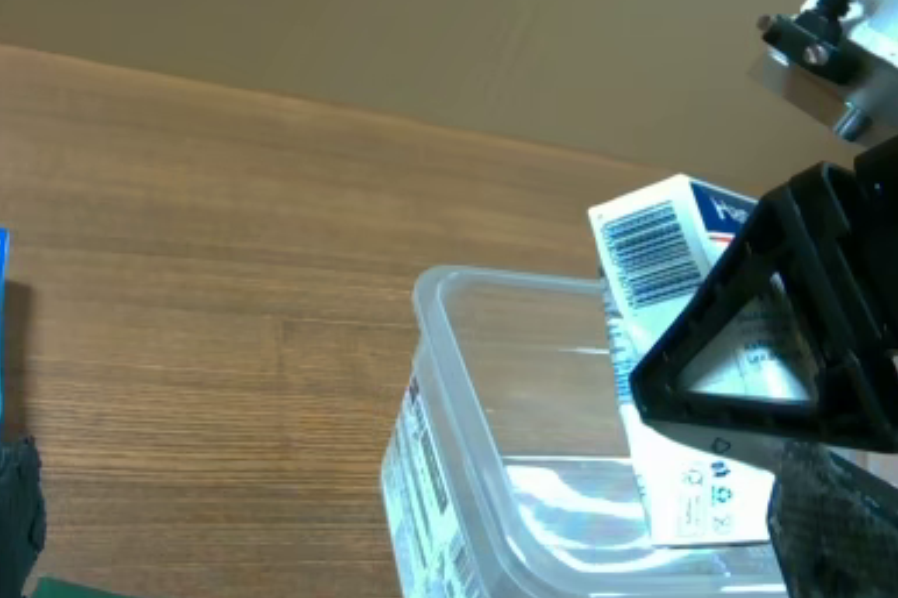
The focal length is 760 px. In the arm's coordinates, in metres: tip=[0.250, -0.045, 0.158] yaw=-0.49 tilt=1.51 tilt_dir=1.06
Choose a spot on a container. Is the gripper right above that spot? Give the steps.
Container: at (526, 550)
Where the gripper would land: below the picture
Gap right in the picture ~ 0.052 m
Gap up in the picture ~ 0.053 m
Picture right, in the arm's axes = (cos(yaw), sin(yaw)) = (cos(-0.49), sin(-0.49)) = (0.882, -0.471)
Picture up, in the arm's axes = (-sin(yaw), cos(yaw)) = (0.471, 0.882)
Move = gap right * picture right + gap up * picture up = 0.052 * (0.882, -0.471) + 0.053 * (0.471, 0.882) = (0.071, 0.022) m
Goal = tip + move = (0.250, -0.045) + (0.071, 0.022) = (0.321, -0.023) m
Distance to move = sqrt(0.071**2 + 0.022**2) = 0.074 m
Lined up (within 0.02 m)? 0.074 >= 0.02, so no
